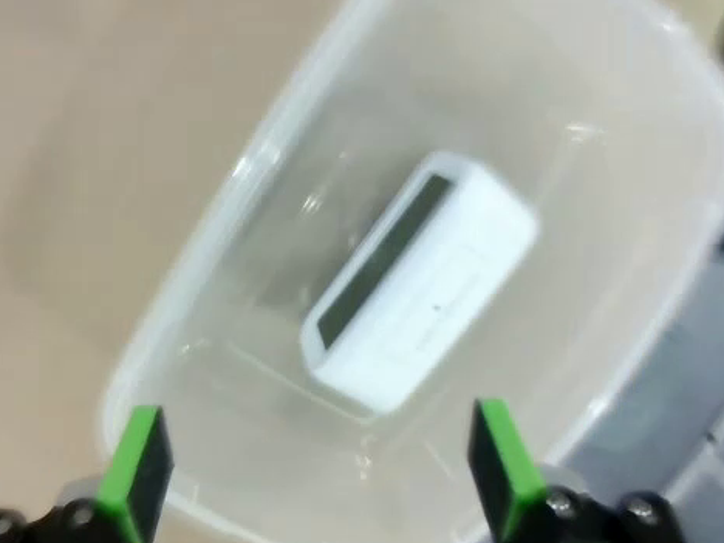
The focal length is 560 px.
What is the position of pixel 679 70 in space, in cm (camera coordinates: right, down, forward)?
(16.1, -9.8, 23.9)

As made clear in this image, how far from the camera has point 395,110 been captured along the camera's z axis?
31.6cm

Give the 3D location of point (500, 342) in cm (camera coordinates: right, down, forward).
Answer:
(8.9, 4.6, 35.5)

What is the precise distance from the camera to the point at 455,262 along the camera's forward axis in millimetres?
268

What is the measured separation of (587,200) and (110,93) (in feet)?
0.976

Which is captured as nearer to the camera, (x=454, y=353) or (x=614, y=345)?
(x=614, y=345)

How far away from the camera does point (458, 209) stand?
26.0 cm

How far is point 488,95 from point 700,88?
127 mm

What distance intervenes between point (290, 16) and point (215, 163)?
94mm

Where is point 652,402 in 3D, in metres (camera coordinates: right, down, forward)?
(0.592, 0.266, 1.024)

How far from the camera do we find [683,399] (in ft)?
5.221

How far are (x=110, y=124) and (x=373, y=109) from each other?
152 millimetres

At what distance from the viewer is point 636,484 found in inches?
65.74

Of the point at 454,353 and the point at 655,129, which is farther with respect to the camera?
the point at 454,353

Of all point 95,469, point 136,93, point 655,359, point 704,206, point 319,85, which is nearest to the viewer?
point 319,85

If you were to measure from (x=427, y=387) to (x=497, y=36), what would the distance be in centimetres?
22.5

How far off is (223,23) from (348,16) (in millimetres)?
118

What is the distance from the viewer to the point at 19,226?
299 mm

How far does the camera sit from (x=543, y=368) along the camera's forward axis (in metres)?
0.315

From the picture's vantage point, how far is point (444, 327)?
277 millimetres

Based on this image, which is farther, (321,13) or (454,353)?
(454,353)

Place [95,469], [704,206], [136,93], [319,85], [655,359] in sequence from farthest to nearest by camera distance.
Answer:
[655,359]
[95,469]
[136,93]
[704,206]
[319,85]

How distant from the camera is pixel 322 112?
0.310m
